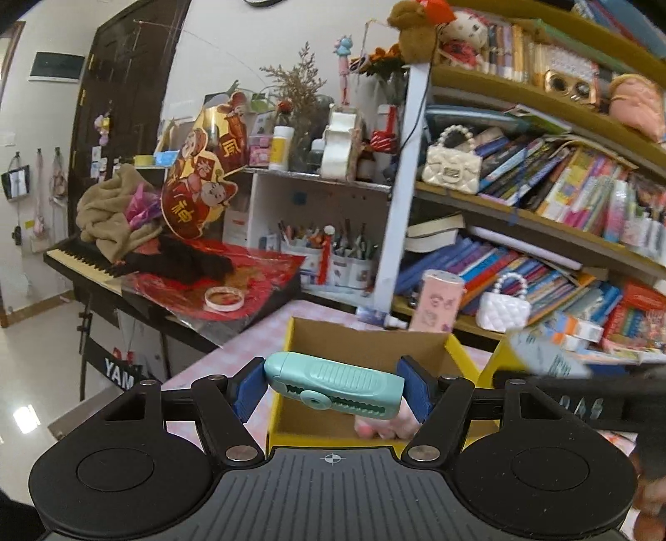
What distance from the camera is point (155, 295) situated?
21.74 inches

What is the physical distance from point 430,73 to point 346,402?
71.0 cm

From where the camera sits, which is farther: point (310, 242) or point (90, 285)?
point (310, 242)

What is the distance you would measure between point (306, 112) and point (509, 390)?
915mm

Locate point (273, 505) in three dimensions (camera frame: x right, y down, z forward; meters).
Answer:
(-0.011, 0.039, 0.045)

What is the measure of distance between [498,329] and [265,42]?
50.04 inches

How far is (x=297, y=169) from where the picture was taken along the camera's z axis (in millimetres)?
845

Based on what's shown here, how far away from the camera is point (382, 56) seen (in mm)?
669

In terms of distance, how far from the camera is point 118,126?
1.327 meters

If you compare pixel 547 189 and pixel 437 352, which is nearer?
pixel 437 352

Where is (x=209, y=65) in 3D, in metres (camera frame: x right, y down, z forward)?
(-0.554, -0.980, 1.034)

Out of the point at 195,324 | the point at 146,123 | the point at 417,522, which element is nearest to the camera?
the point at 417,522

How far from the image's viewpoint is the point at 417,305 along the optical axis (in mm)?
609

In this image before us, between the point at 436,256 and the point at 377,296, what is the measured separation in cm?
18.6

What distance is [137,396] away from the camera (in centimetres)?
7.8

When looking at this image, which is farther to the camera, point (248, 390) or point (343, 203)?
point (343, 203)

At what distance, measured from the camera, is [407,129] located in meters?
0.609

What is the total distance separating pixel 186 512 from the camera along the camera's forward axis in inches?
1.56

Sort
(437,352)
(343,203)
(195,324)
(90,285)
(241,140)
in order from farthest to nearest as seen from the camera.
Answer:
1. (343,203)
2. (241,140)
3. (90,285)
4. (195,324)
5. (437,352)

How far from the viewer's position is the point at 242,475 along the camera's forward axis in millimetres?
52

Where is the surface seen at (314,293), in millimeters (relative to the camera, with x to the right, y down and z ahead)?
(-55, 17, 849)

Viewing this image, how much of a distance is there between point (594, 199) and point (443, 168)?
1.413 feet

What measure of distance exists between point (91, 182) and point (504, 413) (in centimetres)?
233.4
